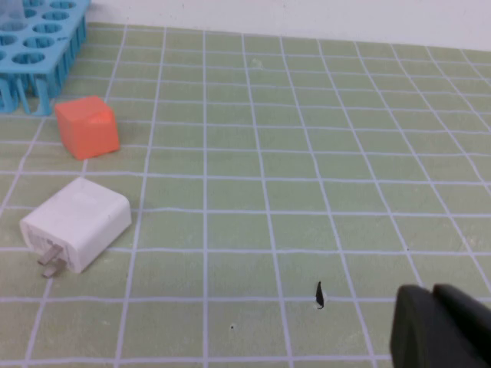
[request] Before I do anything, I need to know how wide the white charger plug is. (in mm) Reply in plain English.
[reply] 64 mm wide.
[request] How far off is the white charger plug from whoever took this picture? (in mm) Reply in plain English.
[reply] About 295 mm.
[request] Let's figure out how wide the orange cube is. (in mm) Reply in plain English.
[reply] Somewhere near 50 mm.
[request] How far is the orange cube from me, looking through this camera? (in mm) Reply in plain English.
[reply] The orange cube sits about 370 mm away.
